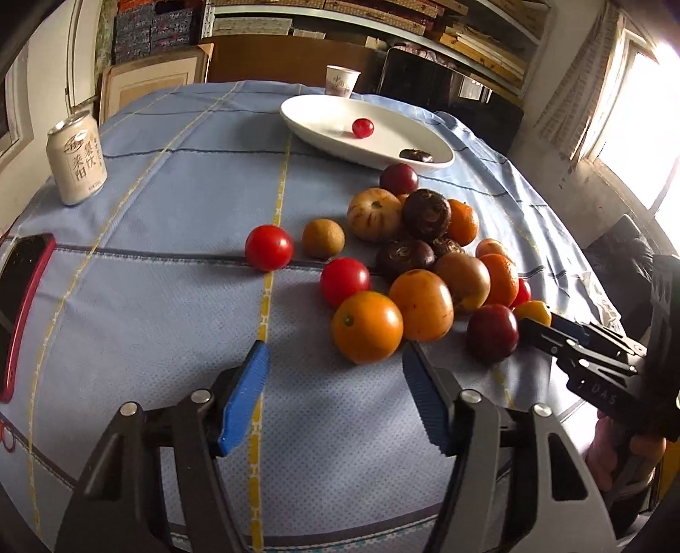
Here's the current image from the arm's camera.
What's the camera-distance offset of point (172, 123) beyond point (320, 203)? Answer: approximately 66 millimetres
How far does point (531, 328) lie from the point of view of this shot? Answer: approximately 154 millimetres
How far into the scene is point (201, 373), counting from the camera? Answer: approximately 118 millimetres
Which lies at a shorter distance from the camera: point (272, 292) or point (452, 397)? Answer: point (452, 397)
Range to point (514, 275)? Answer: approximately 170 millimetres
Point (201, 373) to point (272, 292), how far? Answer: approximately 67 millimetres
